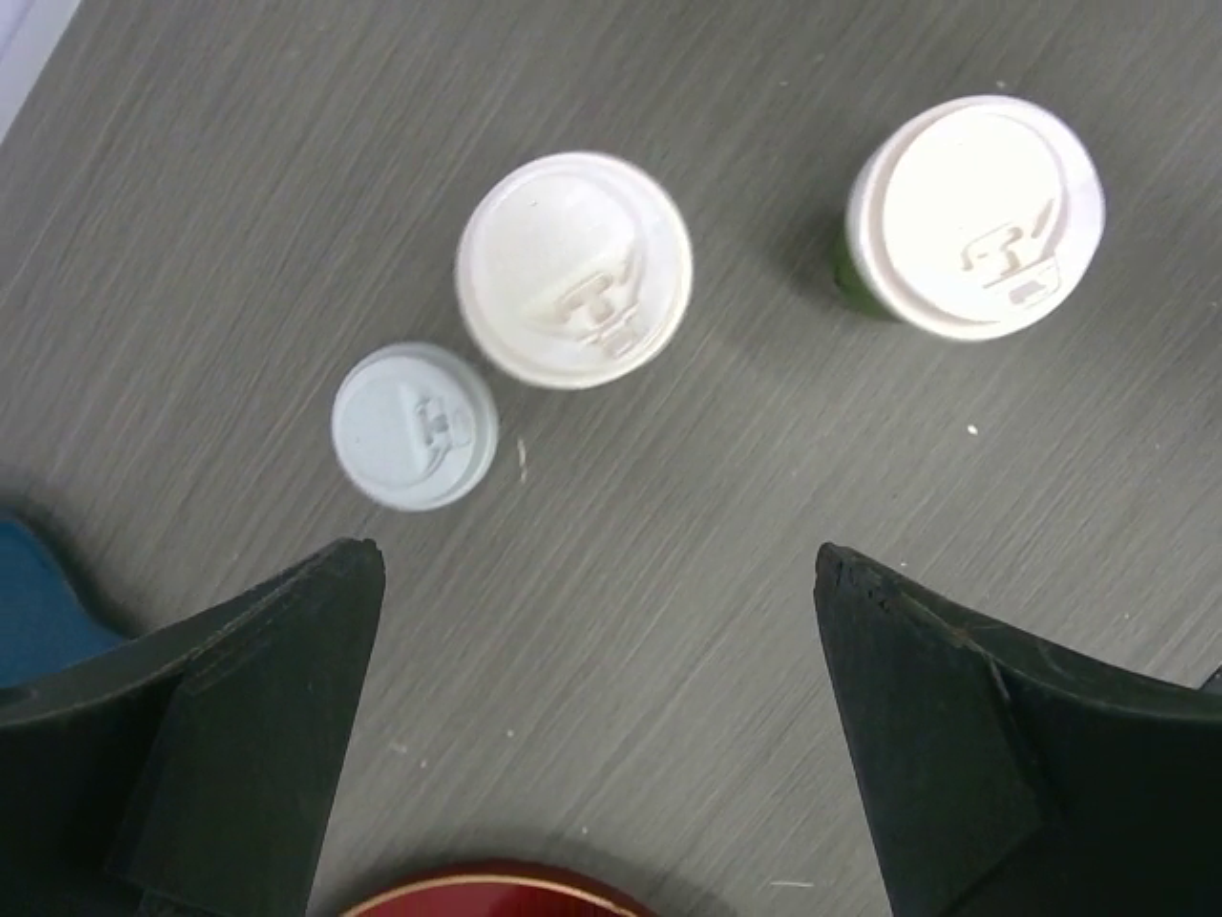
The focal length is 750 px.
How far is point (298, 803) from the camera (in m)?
0.11
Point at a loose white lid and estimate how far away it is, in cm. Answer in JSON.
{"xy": [415, 425], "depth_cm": 39.6}
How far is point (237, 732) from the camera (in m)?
0.09
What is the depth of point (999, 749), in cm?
8.0
